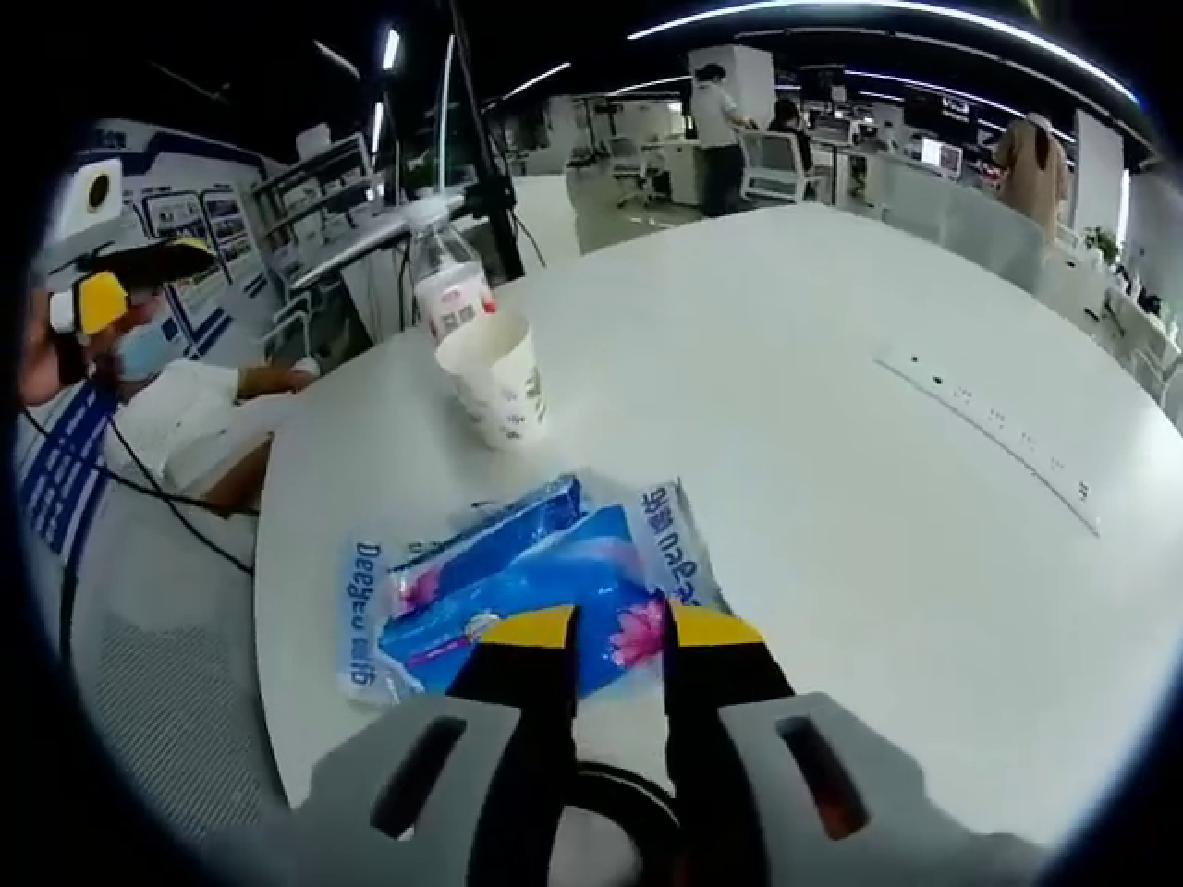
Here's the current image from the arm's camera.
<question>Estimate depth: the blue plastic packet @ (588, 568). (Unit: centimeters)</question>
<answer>17.0</answer>
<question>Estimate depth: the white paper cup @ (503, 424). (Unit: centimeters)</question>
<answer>25.4</answer>
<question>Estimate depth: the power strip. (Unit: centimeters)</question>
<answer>28.7</answer>
